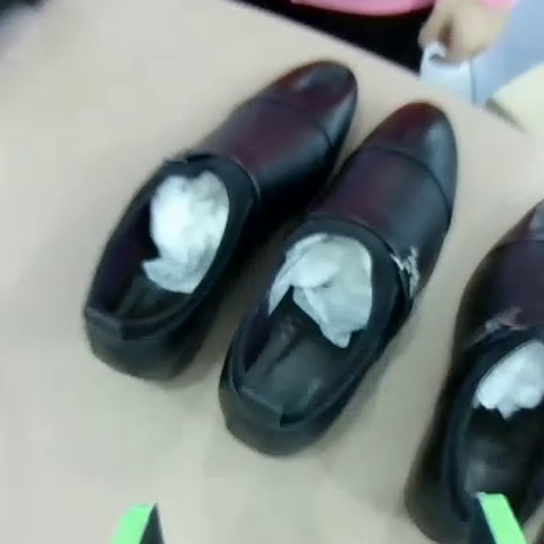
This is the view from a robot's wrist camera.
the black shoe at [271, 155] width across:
7.6 cm
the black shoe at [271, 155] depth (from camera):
33.0 cm
